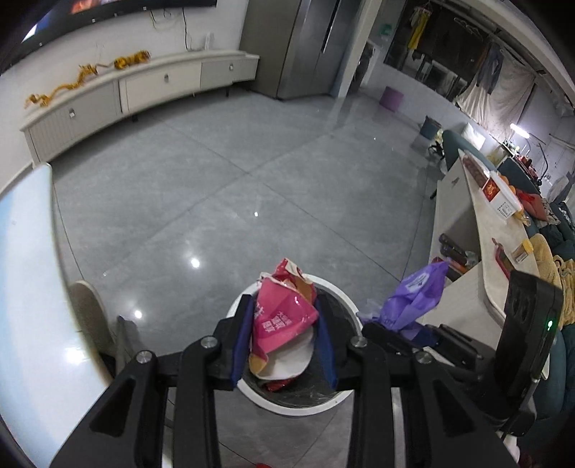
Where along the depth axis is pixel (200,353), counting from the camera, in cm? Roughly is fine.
7
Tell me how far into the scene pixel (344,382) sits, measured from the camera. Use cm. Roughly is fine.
6
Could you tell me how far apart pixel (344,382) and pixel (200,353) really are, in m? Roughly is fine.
0.05
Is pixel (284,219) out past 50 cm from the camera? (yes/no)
yes
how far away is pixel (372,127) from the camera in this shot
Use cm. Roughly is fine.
178
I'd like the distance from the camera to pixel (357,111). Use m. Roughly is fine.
2.01
